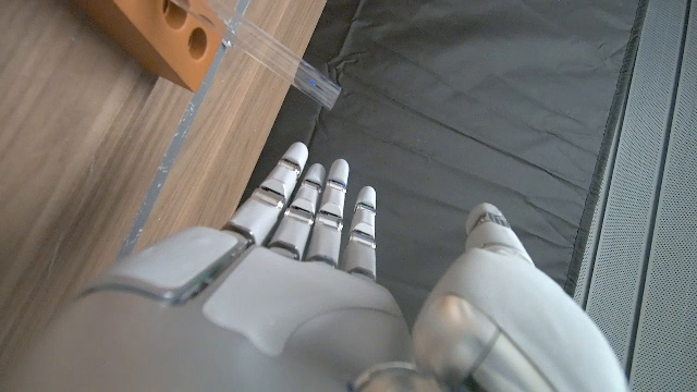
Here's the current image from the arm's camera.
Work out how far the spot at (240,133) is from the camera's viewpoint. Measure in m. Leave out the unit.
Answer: 0.384
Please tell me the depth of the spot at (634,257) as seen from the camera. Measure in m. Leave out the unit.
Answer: 1.056
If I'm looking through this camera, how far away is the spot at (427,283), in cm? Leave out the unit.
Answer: 57.6
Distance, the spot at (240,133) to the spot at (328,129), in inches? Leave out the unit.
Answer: 8.4
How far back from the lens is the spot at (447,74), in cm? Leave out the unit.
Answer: 60.6
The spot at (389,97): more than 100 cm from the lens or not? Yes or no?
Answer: No.
